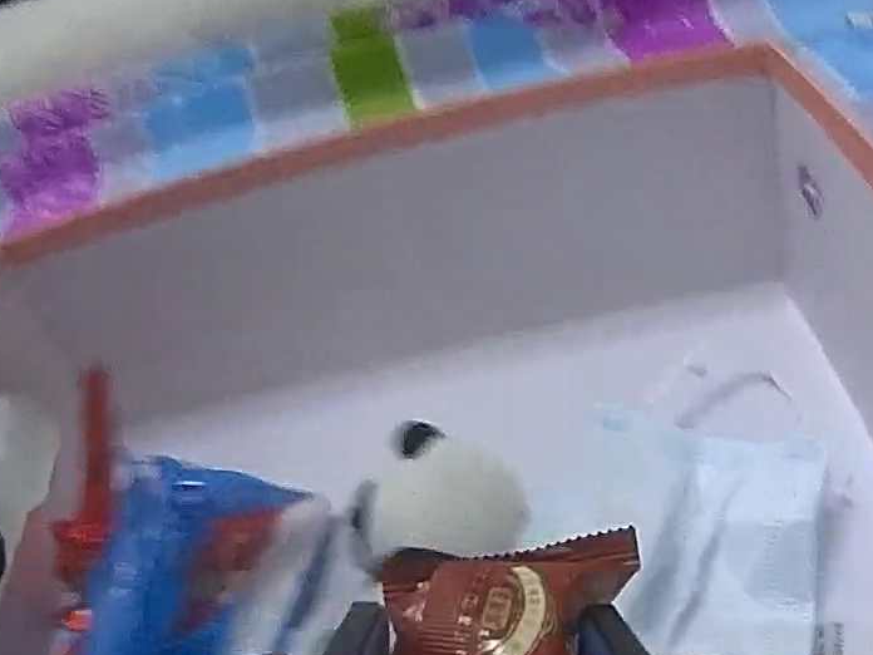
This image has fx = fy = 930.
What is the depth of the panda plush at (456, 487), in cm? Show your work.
Physical size ≈ 5.3 cm
Edge pixels: (351, 504), (516, 478)
Size in pixels = sqrt((516 - 351)^2 + (504 - 478)^2) = 167 px
Depth = focal length * physical size / size in pixels = 930 * 5.3 / 167 = 29.5 cm
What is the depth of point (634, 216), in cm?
38.0
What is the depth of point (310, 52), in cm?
63.2
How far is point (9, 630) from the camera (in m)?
0.311
